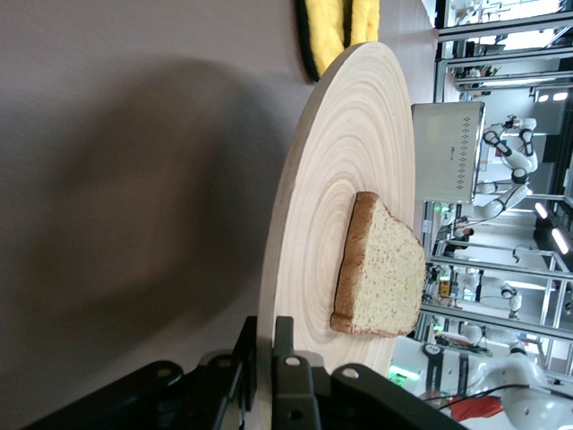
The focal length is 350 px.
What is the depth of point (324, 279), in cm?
25.2
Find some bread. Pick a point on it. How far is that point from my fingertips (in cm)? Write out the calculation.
Where the fingertips would meet: at (267, 350), depth: about 16.4 cm
Bread: at (382, 268), depth: about 30.0 cm
Forward = object depth - fingertip depth = 30.0 - 16.4 = 13.6 cm
Right of the fingertips: about 9.1 cm
Down from the fingertips: about -1.9 cm
Distance = sqrt(forward^2 + right^2 + down^2) = sqrt(13.6^2 + 9.1^2 + (-1.9)^2) = 16.5 cm
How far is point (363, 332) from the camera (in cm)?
28.0
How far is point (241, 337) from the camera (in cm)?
14.0
